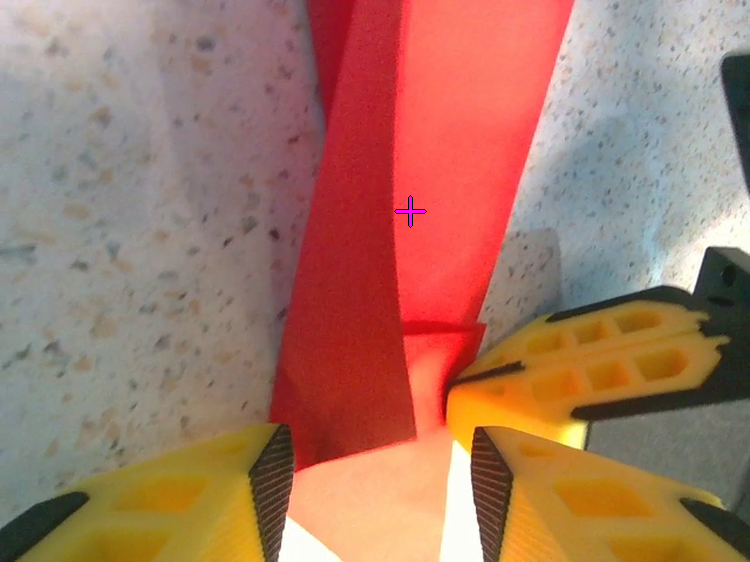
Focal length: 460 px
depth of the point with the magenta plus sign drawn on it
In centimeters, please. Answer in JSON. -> {"result_cm": 10.8}
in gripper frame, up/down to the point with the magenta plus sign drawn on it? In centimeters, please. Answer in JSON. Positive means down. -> {"down_cm": -3.8}
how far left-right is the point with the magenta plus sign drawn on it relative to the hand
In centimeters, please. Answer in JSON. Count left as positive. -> {"left_cm": -0.6}
